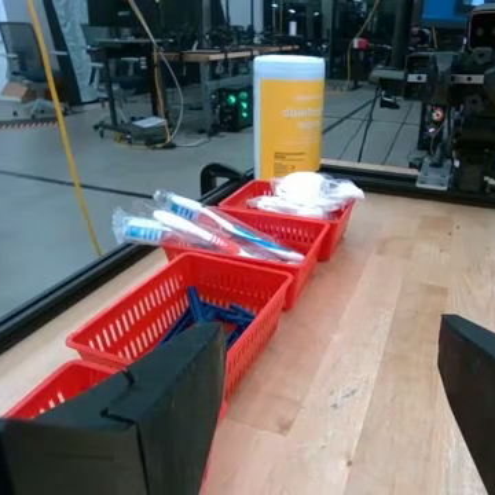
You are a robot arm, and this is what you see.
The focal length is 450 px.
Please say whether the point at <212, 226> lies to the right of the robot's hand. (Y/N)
N
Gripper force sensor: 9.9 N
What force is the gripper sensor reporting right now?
The gripper force sensor reports 9.9 N.
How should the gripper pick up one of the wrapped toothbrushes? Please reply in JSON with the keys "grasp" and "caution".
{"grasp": "close gently around the middle of the handle, through the wrapper", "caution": "avoid tearing the plastic or dragging the other toothbrush along"}
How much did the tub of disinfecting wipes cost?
Can't tell from the photo.
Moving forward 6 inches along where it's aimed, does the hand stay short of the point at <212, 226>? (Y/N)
Y
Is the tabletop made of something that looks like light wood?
Yes, the tabletop looks like light wood.
